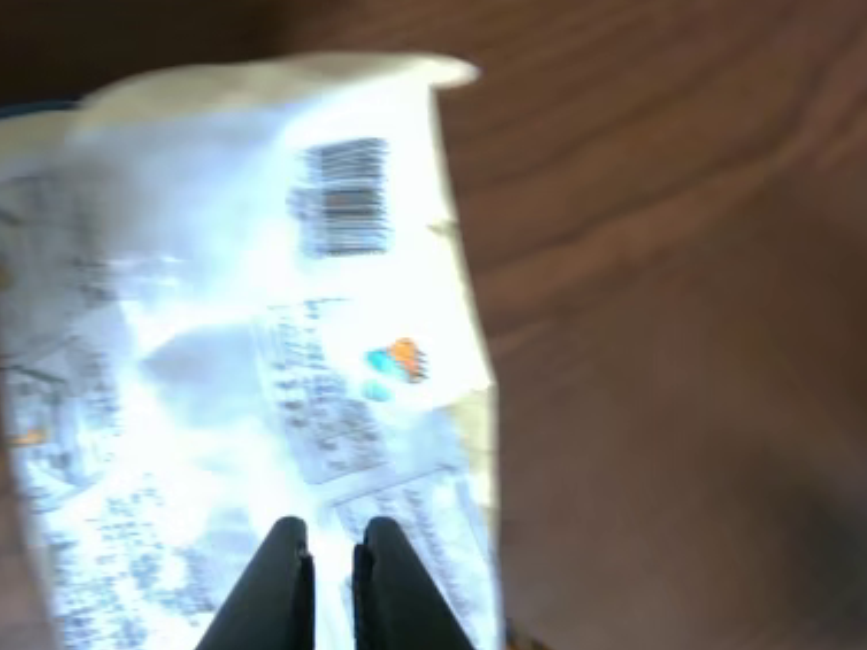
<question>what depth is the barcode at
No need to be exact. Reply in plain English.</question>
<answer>Maybe 0.16 meters.</answer>
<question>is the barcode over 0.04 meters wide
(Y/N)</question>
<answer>N</answer>
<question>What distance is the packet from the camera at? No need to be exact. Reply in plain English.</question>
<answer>Looks like 0.15 meters.</answer>
